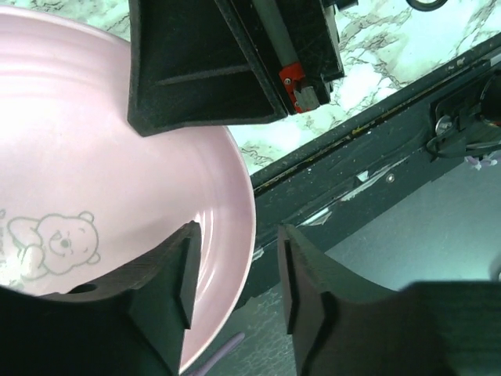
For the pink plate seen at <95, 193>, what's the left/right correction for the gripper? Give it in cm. 7.3cm to the left.
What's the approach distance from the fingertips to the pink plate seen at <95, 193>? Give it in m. 0.017m.
